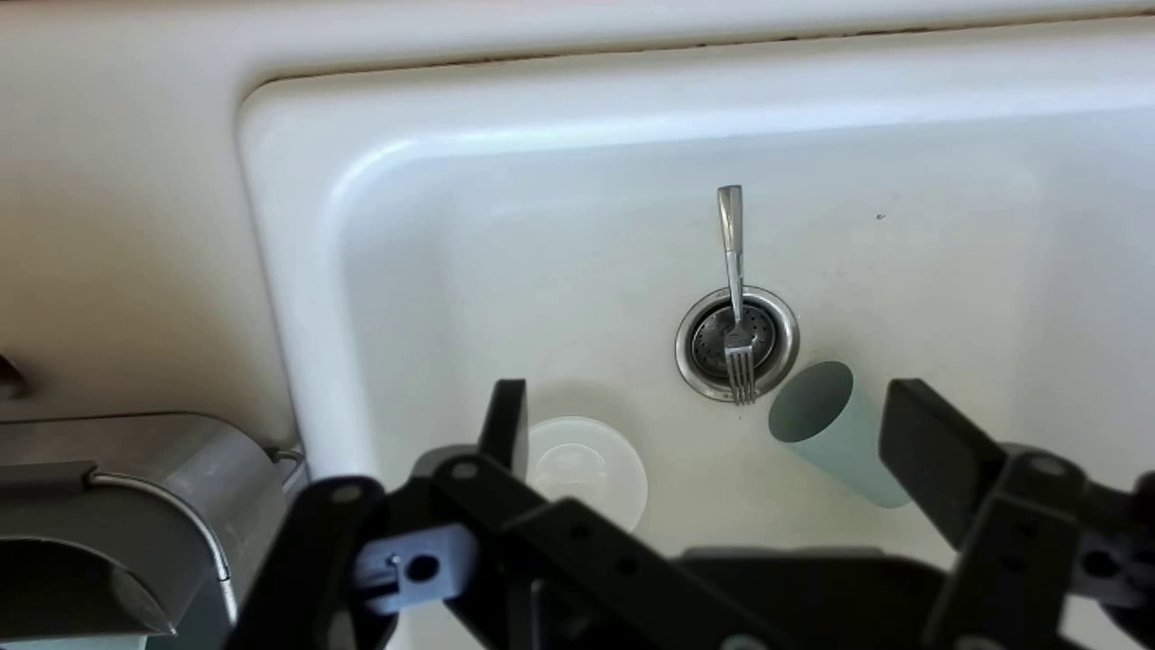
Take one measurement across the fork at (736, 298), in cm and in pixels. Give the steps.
Real span ≈ 19.8 cm
Edges: (731, 185), (741, 404)
Span in the image = √((741 - 731)² + (404 - 185)²) = 219 px
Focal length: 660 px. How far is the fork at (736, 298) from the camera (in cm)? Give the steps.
Distance from the camera = focal length × real span / span in the image = 660 × 19.8 / 219 = 59.7 cm
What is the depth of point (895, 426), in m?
0.154
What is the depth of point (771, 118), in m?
0.356
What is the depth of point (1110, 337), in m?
0.568
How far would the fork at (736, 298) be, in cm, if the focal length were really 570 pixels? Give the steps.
Distance from the camera = focal length × real span / span in the image = 570 × 19.8 / 219 = 51.5 cm
